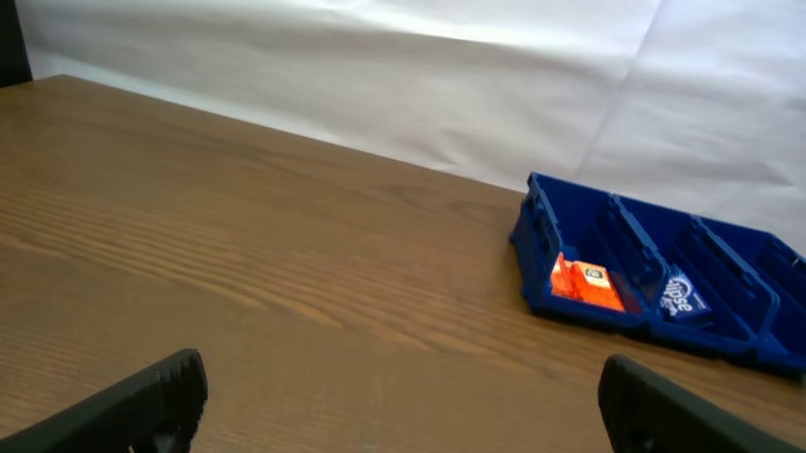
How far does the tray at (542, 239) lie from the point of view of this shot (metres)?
I'd estimate 0.388 meters.
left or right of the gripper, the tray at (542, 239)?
Right, I think.
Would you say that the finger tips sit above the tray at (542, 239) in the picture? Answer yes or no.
No.
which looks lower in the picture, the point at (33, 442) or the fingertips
The point at (33, 442) is lower in the picture.
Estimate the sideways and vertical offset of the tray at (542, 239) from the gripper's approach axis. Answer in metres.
You'd move 0.123 meters right and 0.110 meters down.
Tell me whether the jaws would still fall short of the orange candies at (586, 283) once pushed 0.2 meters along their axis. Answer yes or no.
yes
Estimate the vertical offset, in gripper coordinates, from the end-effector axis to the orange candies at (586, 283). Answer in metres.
Shift 0.145 meters down.
